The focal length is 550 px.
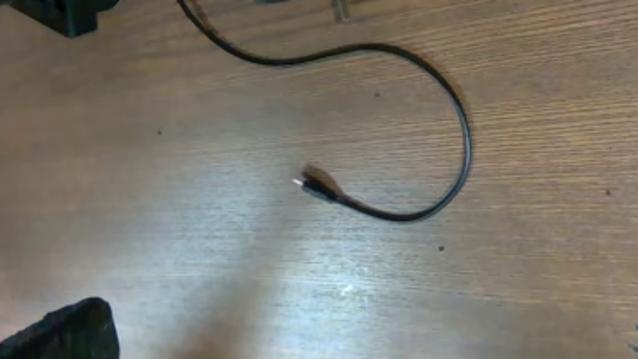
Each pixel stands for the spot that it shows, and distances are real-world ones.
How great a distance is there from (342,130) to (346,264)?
3.82 inches

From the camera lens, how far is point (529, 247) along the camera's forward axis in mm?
294

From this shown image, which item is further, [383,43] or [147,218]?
[147,218]

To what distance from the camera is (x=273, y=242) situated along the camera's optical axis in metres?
0.404

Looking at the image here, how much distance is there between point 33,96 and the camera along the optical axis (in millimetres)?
486

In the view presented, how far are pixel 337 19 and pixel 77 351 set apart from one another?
241mm

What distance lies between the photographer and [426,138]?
301mm

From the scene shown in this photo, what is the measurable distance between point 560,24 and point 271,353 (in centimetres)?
34.0

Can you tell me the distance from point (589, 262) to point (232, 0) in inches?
9.89

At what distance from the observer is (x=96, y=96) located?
440 millimetres

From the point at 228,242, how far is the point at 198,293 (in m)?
0.075

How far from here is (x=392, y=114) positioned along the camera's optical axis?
306mm

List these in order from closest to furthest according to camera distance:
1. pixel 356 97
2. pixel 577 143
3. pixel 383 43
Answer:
pixel 577 143 < pixel 383 43 < pixel 356 97

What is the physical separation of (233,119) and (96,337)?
0.286 metres

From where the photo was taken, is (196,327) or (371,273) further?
(196,327)

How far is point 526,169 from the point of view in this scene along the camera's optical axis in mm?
276

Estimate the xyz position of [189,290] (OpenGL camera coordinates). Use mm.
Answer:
(-105, -91, -485)

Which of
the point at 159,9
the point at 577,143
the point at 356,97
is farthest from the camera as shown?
the point at 159,9

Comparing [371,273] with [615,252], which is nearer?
[615,252]

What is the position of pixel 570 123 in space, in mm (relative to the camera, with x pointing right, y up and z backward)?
(122, 27, -253)

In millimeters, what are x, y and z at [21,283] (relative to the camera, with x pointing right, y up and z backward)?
(-317, -110, -648)

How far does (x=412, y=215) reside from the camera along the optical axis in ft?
1.073

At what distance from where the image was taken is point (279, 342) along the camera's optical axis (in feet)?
1.477
